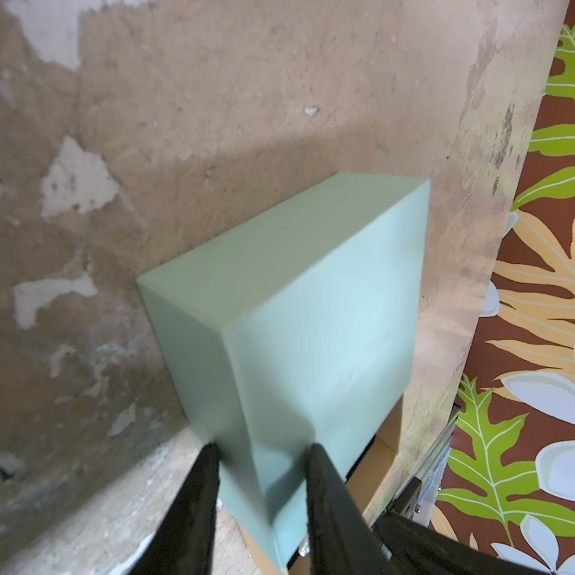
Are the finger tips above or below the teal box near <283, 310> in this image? Below.
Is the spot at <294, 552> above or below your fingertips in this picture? Below.
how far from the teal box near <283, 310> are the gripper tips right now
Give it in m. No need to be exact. 0.05 m.
